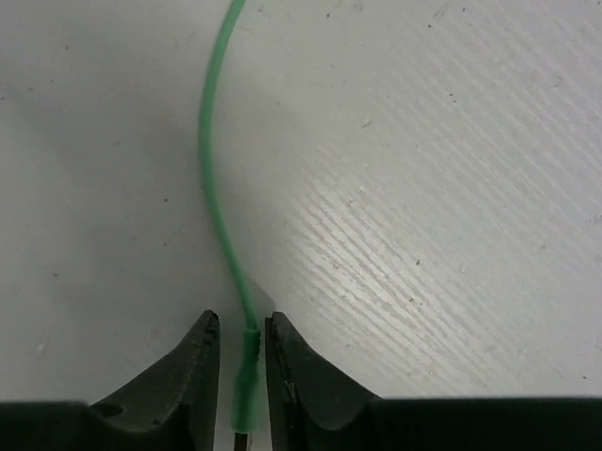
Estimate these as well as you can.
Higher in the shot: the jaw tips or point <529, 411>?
the jaw tips

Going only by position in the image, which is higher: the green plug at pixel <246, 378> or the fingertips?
the fingertips

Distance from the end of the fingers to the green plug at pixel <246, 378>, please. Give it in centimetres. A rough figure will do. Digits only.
2

